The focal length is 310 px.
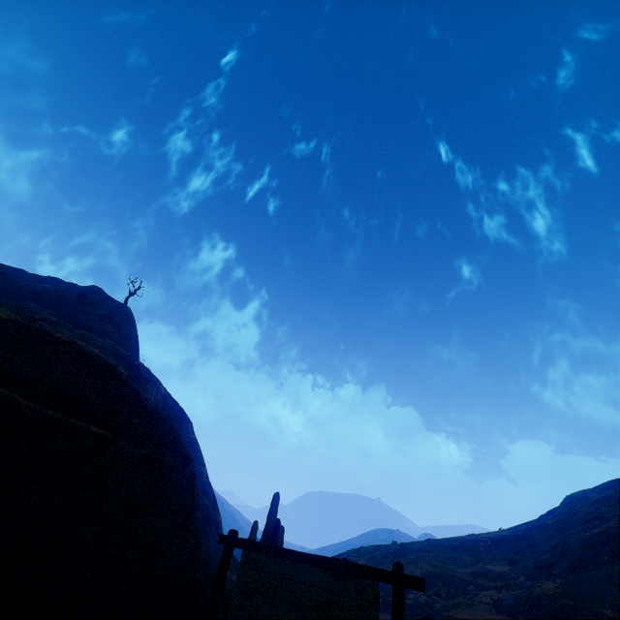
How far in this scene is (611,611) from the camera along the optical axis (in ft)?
48.9

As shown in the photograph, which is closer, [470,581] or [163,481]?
[163,481]

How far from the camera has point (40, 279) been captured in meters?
32.4

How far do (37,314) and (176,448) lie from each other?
1419 centimetres

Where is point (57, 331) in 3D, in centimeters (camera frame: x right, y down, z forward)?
(-1374, 119, 1688)

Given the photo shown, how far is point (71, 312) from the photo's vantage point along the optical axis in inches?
1086

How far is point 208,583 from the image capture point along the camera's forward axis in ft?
34.9

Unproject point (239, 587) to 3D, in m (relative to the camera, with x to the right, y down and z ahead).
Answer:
(-1.13, 4.47, 4.99)

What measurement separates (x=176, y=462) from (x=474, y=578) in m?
25.1

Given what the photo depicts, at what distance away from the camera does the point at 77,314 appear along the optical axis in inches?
1085

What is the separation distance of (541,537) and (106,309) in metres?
48.3

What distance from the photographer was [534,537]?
3059cm

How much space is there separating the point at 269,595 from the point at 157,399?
23966mm

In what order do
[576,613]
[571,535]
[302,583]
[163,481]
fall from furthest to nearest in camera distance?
[571,535] → [576,613] → [163,481] → [302,583]

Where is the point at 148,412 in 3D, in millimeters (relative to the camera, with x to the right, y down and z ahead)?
(-6378, 4041, 12258)

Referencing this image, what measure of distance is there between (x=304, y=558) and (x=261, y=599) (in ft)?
2.85

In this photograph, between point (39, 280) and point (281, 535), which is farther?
point (39, 280)

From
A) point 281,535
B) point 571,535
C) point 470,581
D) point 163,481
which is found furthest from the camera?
point 571,535

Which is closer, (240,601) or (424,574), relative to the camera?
(240,601)

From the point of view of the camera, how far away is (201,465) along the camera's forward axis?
29734 millimetres

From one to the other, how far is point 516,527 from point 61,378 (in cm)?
5395

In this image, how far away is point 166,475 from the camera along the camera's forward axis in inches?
395

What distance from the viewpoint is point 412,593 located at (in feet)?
76.9
